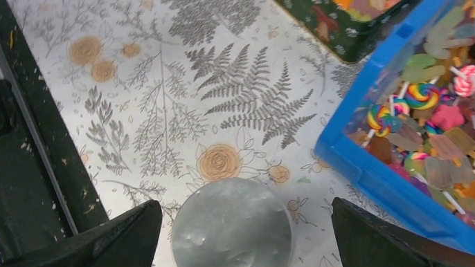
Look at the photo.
Tell the distance of the fingers tips to the blue bin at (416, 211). Report lengths in millimetres.
Answer: 133 millimeters
Robot, how far forward along the approach axis is the round silver tin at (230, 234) from your fingertips? Report lengths in millimetres.
Answer: 12 millimeters
State the lateral offset of the round silver tin with respect to the gripper tips. Report lengths in millimetres.
Answer: left by 10 millimeters
